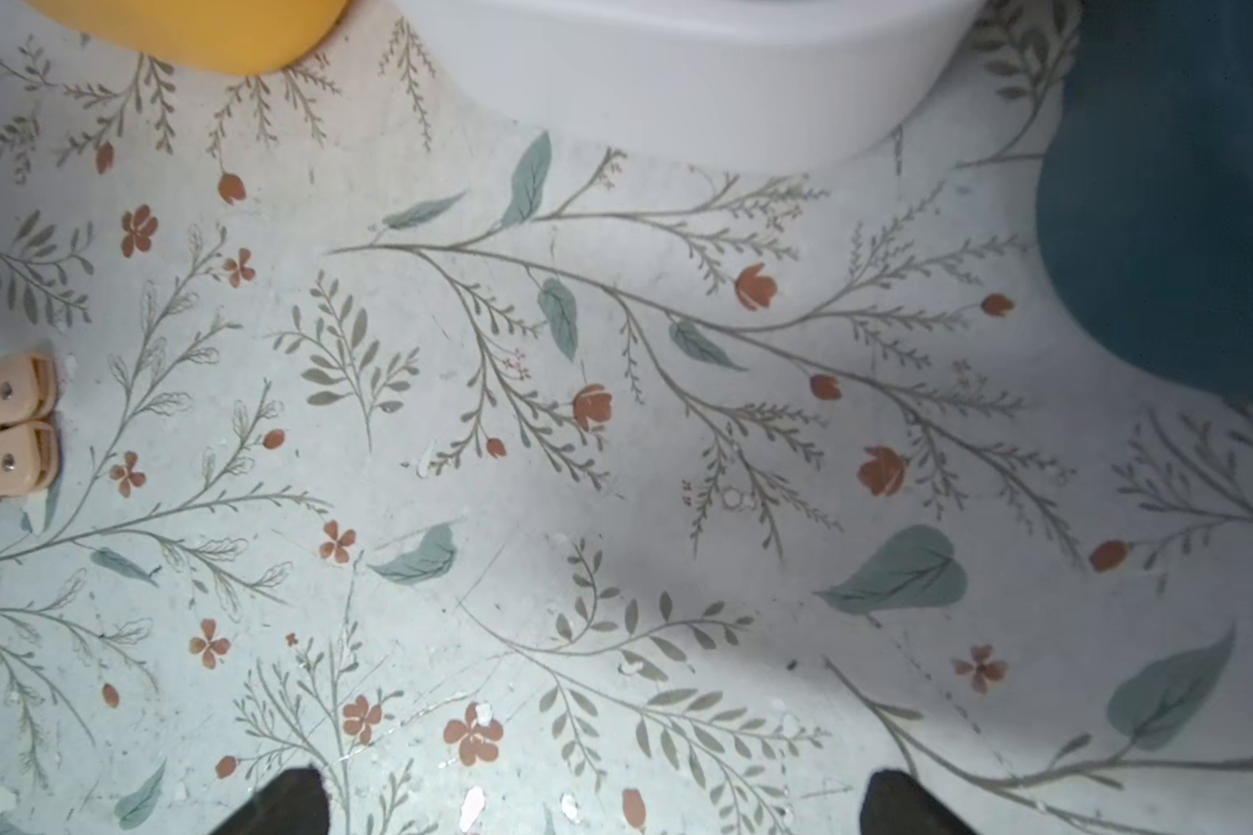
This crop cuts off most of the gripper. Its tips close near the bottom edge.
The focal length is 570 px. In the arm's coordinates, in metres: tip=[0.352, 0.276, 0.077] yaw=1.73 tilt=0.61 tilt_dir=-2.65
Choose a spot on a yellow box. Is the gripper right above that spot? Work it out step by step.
Yellow box: pixel (186, 24)
Where the gripper would land: (647, 708)
Error right in the picture: about -0.127 m
Error up in the picture: about 0.179 m
Picture right, in the arm's axes = (cos(yaw), sin(yaw)) = (cos(1.73), sin(1.73)) = (-0.159, 0.987)
Picture up, in the arm's axes = (-sin(yaw), cos(yaw)) = (-0.987, -0.159)
Move = error right * picture right + error up * picture up = -0.127 * (-0.159, 0.987) + 0.179 * (-0.987, -0.159) = (-0.156, -0.154) m
Target = tip + move = (0.352, 0.276) + (-0.156, -0.154) = (0.196, 0.122) m
Distance to move = sqrt((-0.156)^2 + (-0.154)^2) = 0.219 m
Lined up (within 0.02 m)? 0.219 >= 0.02, so no
